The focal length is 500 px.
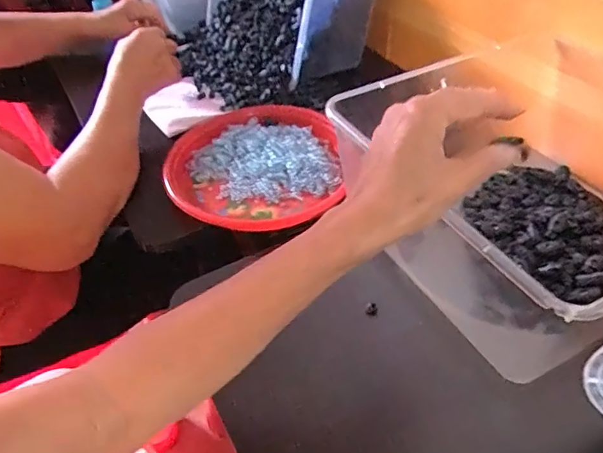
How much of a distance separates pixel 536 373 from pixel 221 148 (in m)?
0.450

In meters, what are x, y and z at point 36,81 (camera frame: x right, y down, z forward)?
(-0.536, -0.292, 1.000)

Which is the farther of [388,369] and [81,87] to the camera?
[81,87]

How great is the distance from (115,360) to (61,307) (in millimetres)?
432

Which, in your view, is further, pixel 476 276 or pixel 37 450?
pixel 476 276

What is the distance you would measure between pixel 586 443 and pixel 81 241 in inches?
22.84

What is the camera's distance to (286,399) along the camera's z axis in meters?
0.590

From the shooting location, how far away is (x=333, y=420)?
0.590 m

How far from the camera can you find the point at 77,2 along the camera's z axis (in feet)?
4.165

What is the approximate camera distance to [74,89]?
0.987 metres

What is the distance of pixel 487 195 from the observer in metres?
0.585

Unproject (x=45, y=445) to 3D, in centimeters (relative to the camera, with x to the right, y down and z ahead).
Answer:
(-13.7, 11.7, 26.5)

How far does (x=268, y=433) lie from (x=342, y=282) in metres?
0.217

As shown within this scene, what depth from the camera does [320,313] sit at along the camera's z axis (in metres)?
0.545

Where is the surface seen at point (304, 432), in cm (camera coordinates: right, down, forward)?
(0.4, 24.4, 59.5)

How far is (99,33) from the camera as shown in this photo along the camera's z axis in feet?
3.038

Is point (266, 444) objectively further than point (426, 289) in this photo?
Yes

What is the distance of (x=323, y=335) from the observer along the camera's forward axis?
0.558m

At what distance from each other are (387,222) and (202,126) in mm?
489

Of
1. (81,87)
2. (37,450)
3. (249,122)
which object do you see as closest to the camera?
(37,450)

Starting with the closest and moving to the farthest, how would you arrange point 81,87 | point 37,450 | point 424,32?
point 37,450, point 424,32, point 81,87

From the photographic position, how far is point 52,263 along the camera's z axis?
0.561 m

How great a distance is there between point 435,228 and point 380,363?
0.164 metres
